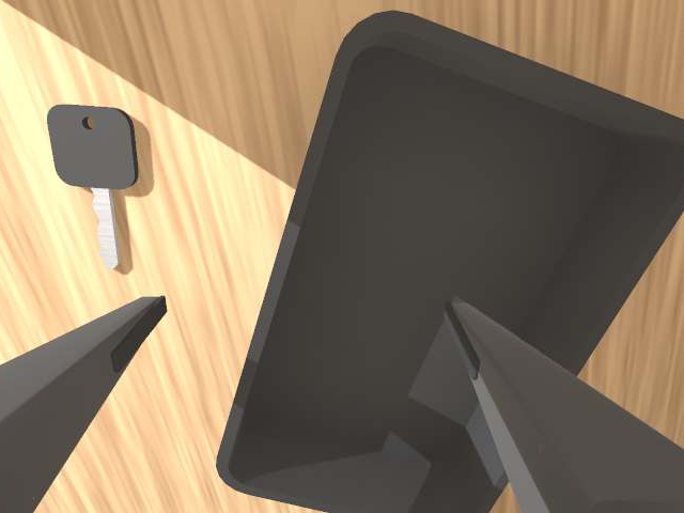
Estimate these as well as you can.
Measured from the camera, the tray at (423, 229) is 15.3 cm away.
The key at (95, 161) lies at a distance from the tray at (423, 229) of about 11.8 cm.
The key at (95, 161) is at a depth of 14.3 cm.
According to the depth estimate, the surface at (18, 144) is 14.4 cm from the camera.
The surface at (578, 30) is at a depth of 13.3 cm.
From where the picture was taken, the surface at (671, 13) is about 13.2 cm away.
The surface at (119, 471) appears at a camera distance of 19.9 cm.
